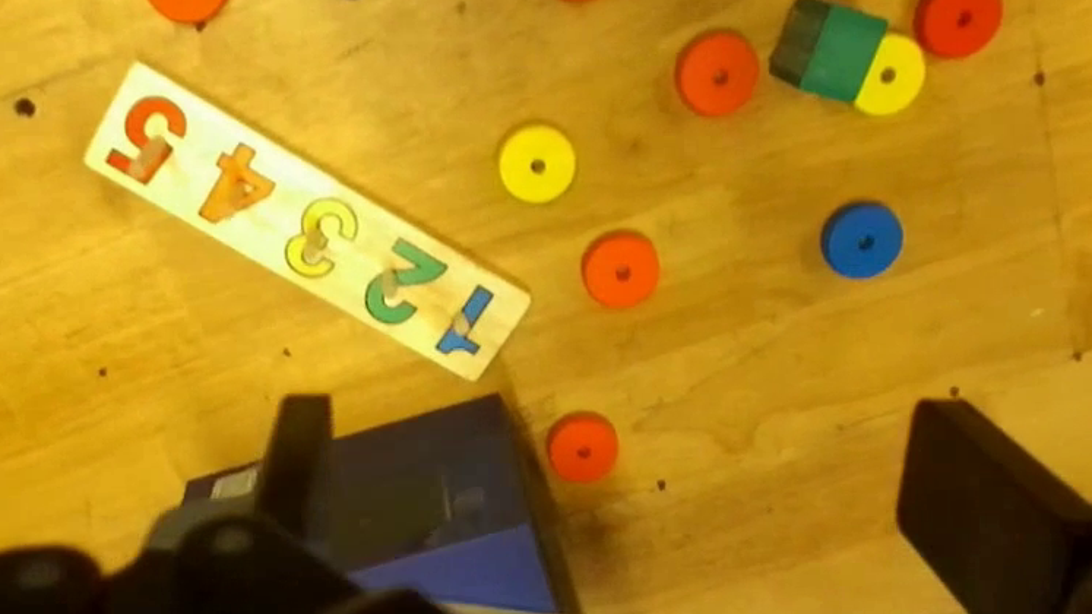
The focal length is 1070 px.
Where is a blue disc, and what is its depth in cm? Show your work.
Location: (863, 234)
Edge pixels: (822, 240), (902, 240)
Span in pixels = 902 − 822 = 80 px
Actual span ≈ 3.9 cm
Depth = focal length × actual span / span in pixels = 1070 × 3.9 / 80 = 52.2 cm
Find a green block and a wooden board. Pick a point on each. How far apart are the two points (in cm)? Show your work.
Green block: pixel (857, 29), depth ≈ 45.0 cm
Wooden board: pixel (180, 154), depth ≈ 48.7 cm
Difference across the image ≈ 29.6 cm
Depth difference = 48.7 − 45.0 = 3.7 cm
Total distance = √(difference across the image² + depth difference²) = √(29.6² + 3.7²) = 29.8 cm
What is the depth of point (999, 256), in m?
0.534
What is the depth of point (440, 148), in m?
0.503
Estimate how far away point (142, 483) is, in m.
0.563
